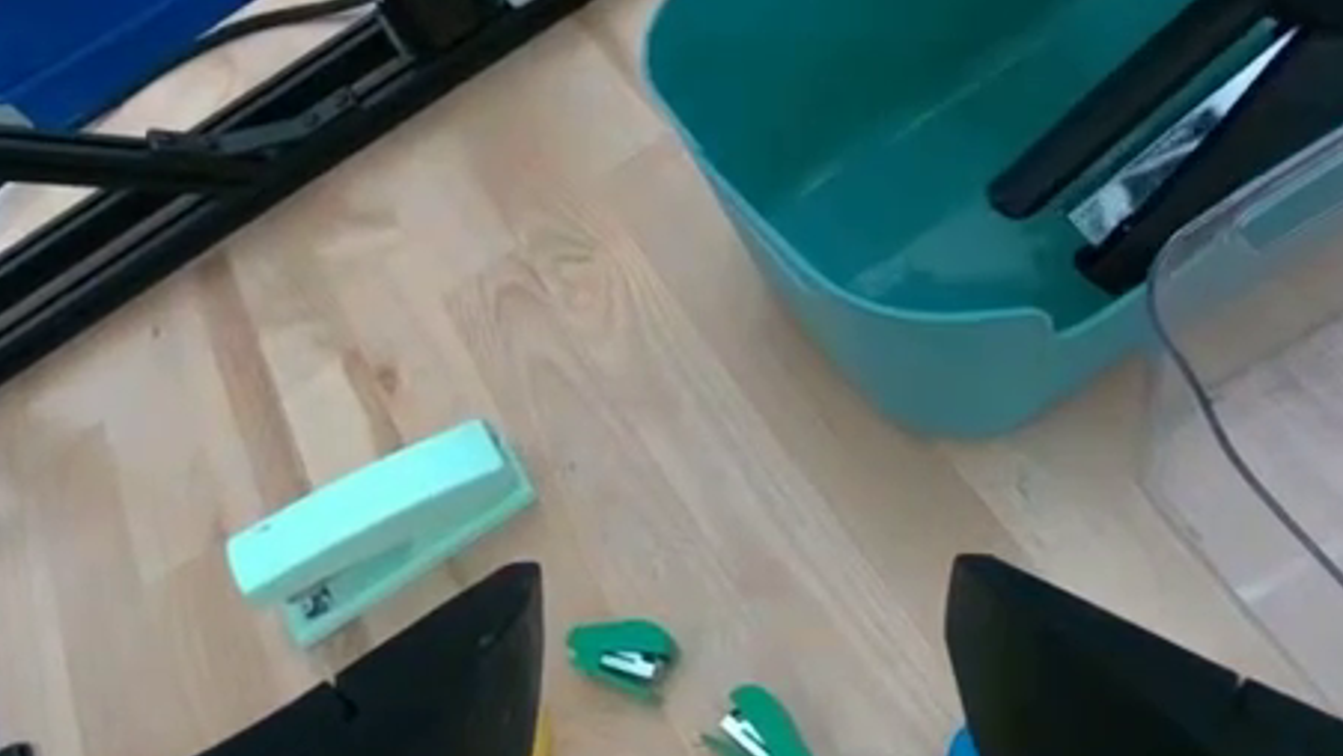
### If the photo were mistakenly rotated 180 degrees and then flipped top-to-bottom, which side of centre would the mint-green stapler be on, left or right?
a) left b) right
b)

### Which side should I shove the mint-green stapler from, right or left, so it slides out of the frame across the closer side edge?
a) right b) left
a)

